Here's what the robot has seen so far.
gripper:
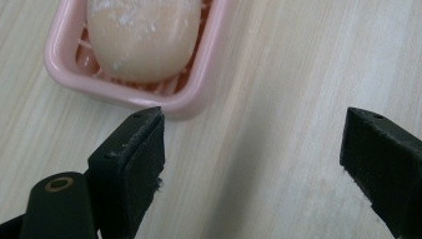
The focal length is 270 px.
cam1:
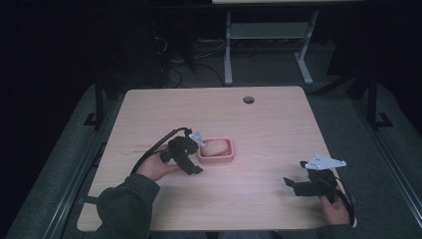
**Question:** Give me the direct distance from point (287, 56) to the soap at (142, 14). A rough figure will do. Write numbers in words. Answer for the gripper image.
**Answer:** nine centimetres

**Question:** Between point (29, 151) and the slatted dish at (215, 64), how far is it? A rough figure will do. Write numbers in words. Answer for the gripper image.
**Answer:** thirteen centimetres

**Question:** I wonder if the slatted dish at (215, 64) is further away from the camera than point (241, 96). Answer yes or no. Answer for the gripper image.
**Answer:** no

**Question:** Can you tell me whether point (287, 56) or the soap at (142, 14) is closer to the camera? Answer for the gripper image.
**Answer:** the soap at (142, 14)

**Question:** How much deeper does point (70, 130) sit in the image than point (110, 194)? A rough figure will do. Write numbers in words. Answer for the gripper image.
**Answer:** ten centimetres

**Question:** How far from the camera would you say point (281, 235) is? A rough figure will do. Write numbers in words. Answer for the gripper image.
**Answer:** sixteen centimetres

